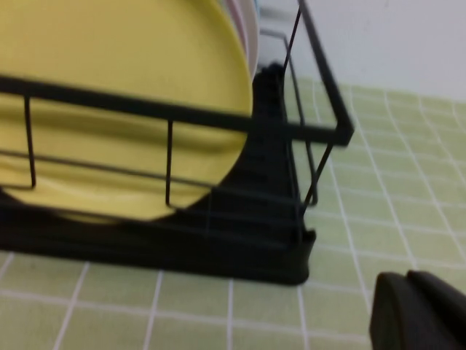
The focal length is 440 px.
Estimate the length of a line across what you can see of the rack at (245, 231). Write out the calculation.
Physical span ≈ 21.2 cm
Opposite edges: (27, 142), (349, 142)
Apparent span = 349 - 27 = 322 px
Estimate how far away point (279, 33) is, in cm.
55.4
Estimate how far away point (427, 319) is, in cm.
9.0
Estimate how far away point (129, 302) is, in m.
0.302
